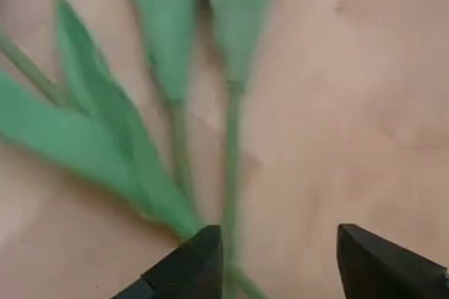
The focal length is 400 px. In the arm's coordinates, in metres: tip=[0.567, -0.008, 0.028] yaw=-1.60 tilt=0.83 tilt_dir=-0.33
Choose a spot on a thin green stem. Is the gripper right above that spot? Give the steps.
Thin green stem: pixel (230, 186)
Spot straight below the gripper: (249, 266)
Offset right in the picture ≈ -0.007 m
Offset up in the picture ≈ 0.027 m
Picture right, in the arm's axes = (cos(yaw), sin(yaw)) = (cos(-1.60), sin(-1.60)) = (-0.029, -1.000)
Picture up, in the arm's axes = (-sin(yaw), cos(yaw)) = (1.000, -0.029)
Move = offset right × picture right + offset up × picture up = -0.007 × (-0.029, -1.000) + 0.027 × (1.000, -0.029) = (0.027, 0.006) m
Goal = tip + move = (0.567, -0.008) + (0.027, 0.006) = (0.594, -0.002) m
Length of the move = √(0.027² + 0.006²) = 0.028 m
Lined up (within 0.02 m)? 0.028 ≥ 0.02, so no
